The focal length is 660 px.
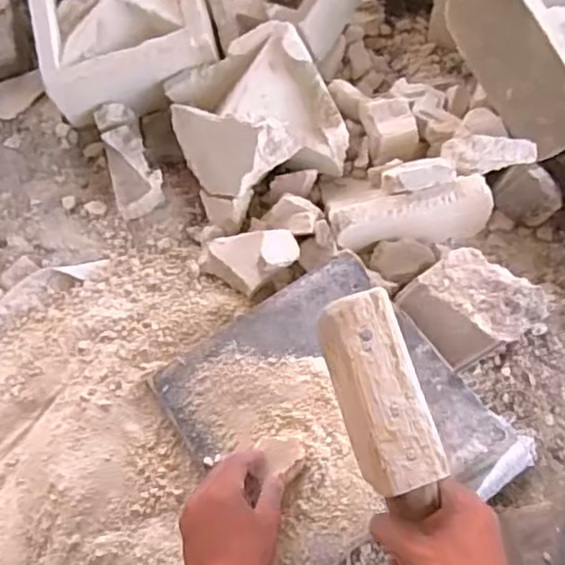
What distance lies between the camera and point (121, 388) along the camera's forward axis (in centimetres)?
62.9

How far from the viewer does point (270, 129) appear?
72.2 centimetres

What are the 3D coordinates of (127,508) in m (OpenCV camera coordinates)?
(-0.141, 0.206, 0.587)

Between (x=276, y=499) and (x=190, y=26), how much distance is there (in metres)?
0.522

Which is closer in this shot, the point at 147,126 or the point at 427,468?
the point at 427,468

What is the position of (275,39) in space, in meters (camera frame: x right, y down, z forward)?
(-0.008, -0.267, 0.759)

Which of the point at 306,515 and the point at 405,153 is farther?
the point at 405,153

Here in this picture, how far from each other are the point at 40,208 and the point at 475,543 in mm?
615

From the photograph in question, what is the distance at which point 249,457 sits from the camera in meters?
0.543

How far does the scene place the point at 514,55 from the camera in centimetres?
69.4

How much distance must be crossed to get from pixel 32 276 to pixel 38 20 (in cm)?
30.3

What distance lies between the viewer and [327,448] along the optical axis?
594 millimetres

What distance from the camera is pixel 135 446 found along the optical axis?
0.610m

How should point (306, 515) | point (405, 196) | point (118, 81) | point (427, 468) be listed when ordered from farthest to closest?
point (118, 81) → point (405, 196) → point (306, 515) → point (427, 468)

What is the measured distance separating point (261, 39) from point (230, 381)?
1.294ft

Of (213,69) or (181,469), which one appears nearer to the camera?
(181,469)

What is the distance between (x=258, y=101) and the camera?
28.96 inches

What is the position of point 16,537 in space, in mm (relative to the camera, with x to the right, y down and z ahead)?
(-236, 226, 569)

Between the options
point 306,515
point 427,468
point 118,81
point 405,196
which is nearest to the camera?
point 427,468

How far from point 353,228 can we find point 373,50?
1.063 ft

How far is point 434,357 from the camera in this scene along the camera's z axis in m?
0.634

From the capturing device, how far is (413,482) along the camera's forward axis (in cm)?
44.3

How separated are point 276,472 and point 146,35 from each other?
53.2 centimetres
